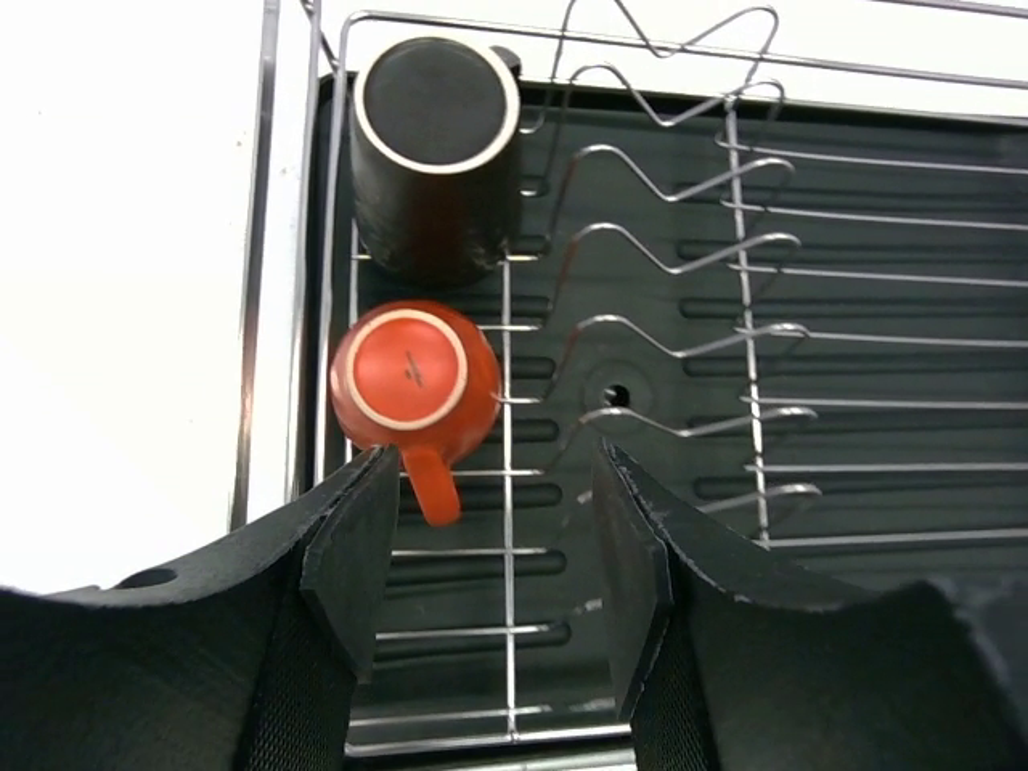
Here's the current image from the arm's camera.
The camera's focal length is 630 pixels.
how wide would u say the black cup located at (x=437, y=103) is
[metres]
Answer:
about 0.054 m
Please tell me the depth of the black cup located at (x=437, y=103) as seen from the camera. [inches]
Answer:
about 7.4 in
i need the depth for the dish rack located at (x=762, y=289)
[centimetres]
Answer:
about 31.0 cm
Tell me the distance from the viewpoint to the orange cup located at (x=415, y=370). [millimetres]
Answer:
about 197 mm
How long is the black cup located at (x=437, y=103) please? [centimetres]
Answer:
about 9.2 cm
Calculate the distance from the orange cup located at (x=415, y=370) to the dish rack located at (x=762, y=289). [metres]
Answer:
about 0.194 m
